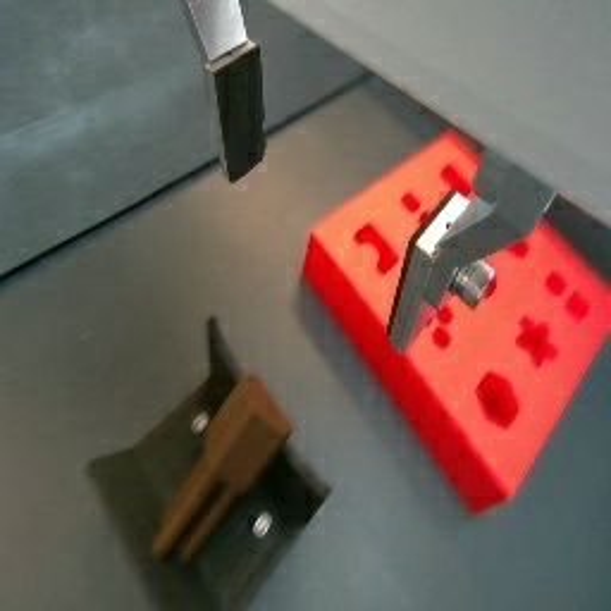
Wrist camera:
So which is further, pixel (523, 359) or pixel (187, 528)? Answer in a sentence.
I'd go with pixel (523, 359).
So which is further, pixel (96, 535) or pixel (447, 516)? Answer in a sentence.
I'd go with pixel (447, 516).
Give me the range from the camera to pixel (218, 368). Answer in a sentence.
The camera is 0.283 metres from pixel (218, 368).
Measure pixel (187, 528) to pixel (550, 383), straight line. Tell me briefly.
About 0.307 metres, straight-line.
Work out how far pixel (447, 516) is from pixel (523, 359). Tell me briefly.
Straight line: 0.123 metres.
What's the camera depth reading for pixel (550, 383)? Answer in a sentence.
It's 0.318 metres away.
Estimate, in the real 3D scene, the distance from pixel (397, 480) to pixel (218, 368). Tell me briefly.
About 0.165 metres apart.
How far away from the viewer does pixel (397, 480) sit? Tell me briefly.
Depth: 0.312 metres.
